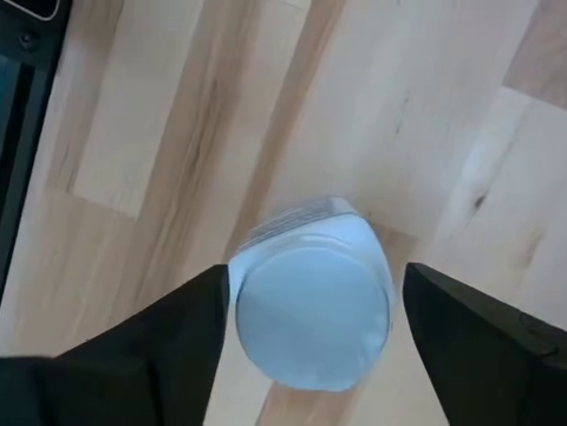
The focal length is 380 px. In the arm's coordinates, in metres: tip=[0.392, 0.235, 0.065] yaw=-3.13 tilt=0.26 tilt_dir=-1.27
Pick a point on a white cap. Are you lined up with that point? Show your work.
White cap: at (311, 314)
Going straight down, the gripper lands at: (318, 281)
Error right in the picture ≈ -0.002 m
Error up in the picture ≈ -0.003 m
Picture right, in the arm's axes = (cos(yaw), sin(yaw)) = (cos(-3.13), sin(-3.13)) = (-1.000, -0.012)
Picture up, in the arm's axes = (-sin(yaw), cos(yaw)) = (0.012, -1.000)
Move = error right · picture right + error up · picture up = -0.002 · (-1.000, -0.012) + (-0.003) · (0.012, -1.000) = (0.002, 0.003) m
New position = tip + move = (0.392, 0.235) + (0.002, 0.003) = (0.394, 0.238) m
Length of the move = √(0.002² + 0.003²) = 0.004 m
Lined up (within 0.02 m)? 0.004 < 0.02, so yes
